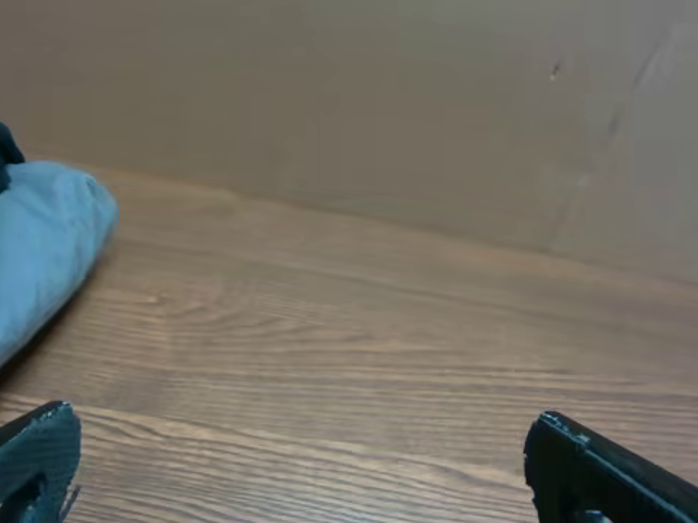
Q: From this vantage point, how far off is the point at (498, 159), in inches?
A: 23.9 inches.
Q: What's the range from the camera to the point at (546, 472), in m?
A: 0.093 meters.
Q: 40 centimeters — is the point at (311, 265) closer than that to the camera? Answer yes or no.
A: No.
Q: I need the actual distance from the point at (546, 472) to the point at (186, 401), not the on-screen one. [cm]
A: 25.6 centimeters.
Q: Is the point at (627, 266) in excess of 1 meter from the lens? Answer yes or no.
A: No.
